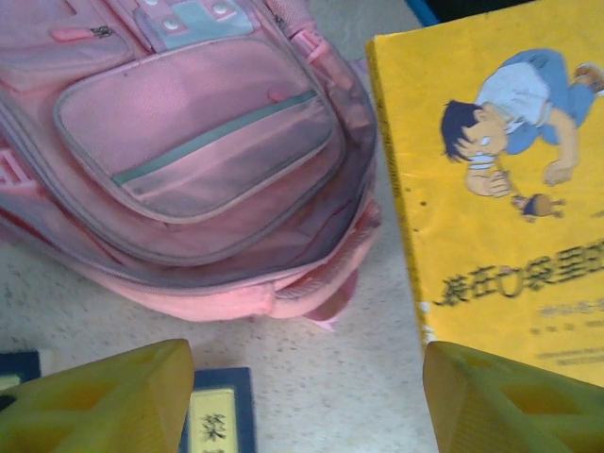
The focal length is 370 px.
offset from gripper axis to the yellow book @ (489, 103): right 0.100 m / up 0.041 m
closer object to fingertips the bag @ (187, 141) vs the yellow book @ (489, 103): the yellow book
